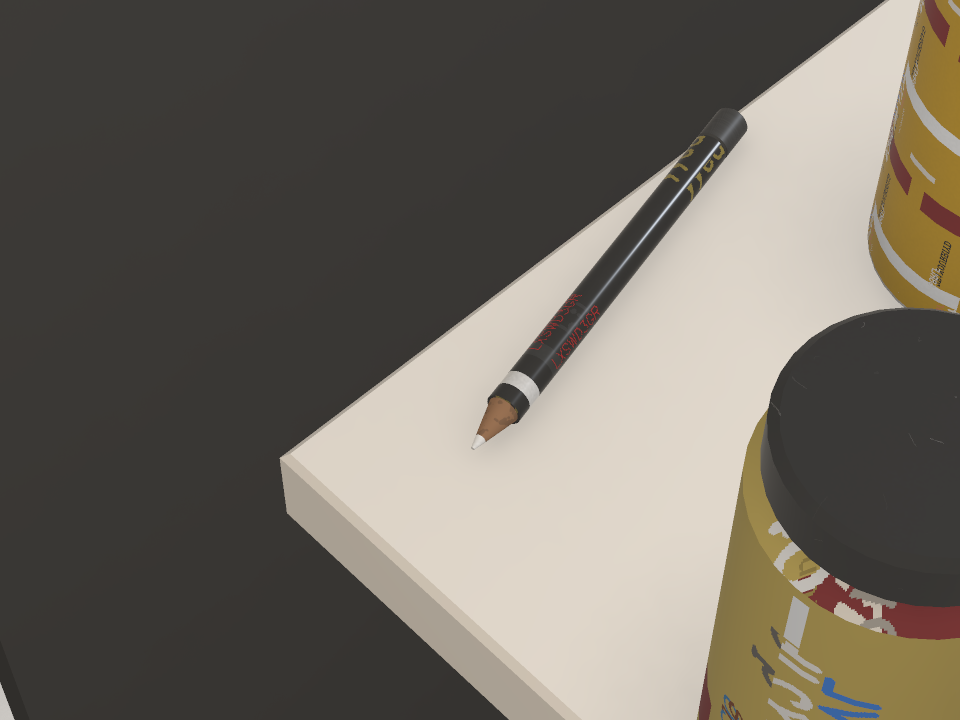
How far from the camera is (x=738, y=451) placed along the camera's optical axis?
1.734 ft

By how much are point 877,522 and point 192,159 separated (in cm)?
48.5

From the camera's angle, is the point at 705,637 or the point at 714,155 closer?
the point at 705,637

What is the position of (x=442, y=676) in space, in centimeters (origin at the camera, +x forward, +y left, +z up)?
(130.3, 2.3, -19.7)

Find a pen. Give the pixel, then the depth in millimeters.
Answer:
(610, 275), 550 millimeters

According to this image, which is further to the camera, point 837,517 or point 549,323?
point 549,323

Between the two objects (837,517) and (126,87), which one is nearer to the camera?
(837,517)

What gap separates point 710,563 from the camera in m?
0.509

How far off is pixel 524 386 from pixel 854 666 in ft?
0.548

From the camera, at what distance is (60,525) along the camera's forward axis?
2.901ft

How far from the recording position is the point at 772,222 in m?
0.574

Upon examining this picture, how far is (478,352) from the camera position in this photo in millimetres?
547

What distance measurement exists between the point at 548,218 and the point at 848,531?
2.255 ft

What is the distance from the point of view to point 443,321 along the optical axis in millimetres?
1022

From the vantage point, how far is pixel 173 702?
1.058 meters

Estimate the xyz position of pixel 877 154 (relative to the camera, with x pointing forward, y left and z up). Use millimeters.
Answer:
(589, -112, 58)

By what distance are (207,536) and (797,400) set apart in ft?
2.099

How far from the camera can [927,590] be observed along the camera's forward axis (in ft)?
1.176
